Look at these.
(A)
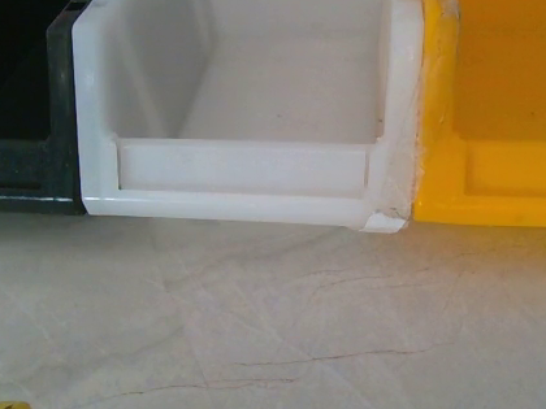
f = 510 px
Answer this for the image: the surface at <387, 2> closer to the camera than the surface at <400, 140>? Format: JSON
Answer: {"value": false}
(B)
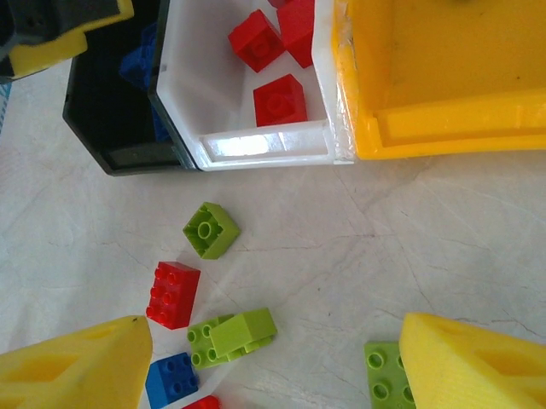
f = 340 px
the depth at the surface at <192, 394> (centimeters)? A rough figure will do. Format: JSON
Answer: {"value_cm": 27}
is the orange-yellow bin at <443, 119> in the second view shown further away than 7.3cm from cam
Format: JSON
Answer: {"value": true}
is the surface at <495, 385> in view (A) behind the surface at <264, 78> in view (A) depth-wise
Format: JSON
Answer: {"value": false}
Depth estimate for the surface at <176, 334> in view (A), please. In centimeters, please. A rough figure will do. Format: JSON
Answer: {"value_cm": 19}
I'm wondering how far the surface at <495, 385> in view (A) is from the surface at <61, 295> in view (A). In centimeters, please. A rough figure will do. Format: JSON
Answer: {"value_cm": 16}
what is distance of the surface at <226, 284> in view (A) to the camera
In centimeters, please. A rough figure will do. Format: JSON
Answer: {"value_cm": 20}
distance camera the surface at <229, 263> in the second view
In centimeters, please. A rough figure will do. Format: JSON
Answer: {"value_cm": 27}
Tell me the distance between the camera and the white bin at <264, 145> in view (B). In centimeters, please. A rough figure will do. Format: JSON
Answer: {"value_cm": 21}
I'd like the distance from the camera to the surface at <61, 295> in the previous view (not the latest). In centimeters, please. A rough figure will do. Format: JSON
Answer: {"value_cm": 20}
